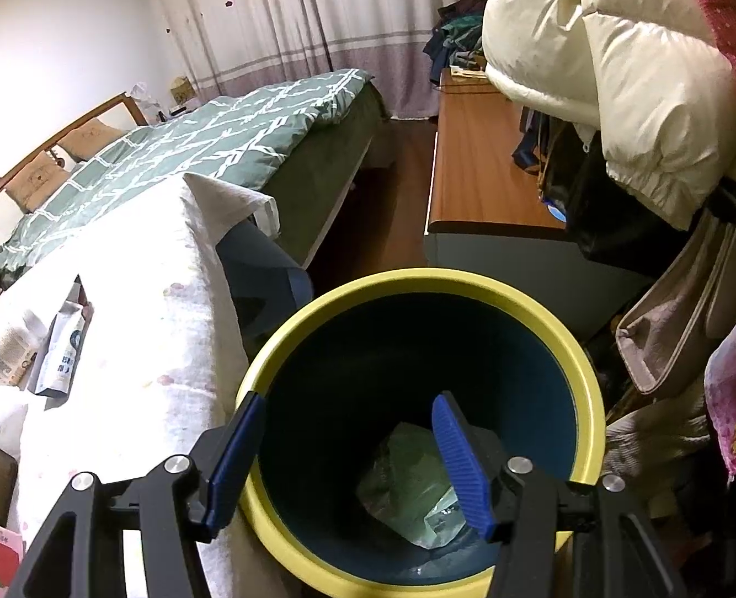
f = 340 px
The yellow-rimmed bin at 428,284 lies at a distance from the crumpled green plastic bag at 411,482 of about 23.7 centimeters.
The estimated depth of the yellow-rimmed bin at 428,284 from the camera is 26.5 centimeters.
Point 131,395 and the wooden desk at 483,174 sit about 67.3 centimeters from each other.
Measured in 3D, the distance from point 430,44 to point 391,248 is 142.9 centimeters.
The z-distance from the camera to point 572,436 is 17.5 centimeters.
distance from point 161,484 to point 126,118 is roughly 332.0 centimeters
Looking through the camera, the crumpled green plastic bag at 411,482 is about 34.7 centimeters away.
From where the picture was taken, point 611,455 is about 28.9 centimeters away.
